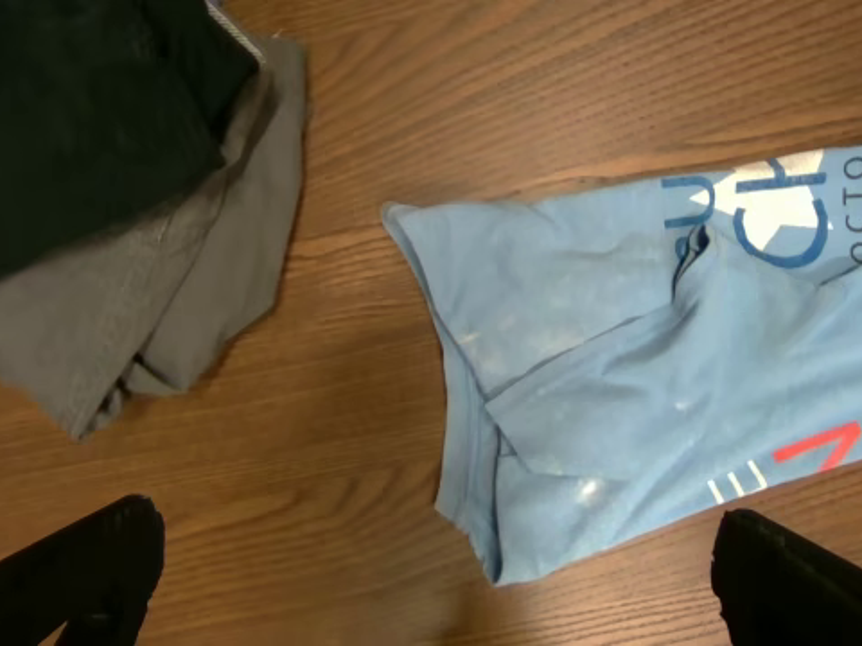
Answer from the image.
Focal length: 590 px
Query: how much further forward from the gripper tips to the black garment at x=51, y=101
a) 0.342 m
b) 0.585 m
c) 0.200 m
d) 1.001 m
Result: c
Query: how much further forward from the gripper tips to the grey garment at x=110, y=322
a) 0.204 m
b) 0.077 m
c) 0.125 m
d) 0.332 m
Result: a
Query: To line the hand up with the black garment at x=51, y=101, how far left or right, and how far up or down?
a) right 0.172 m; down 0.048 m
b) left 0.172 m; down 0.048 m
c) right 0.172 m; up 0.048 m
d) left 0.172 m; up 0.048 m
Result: d
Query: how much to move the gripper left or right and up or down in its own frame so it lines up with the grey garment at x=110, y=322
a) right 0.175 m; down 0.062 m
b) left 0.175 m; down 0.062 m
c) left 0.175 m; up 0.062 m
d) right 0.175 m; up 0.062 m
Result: b
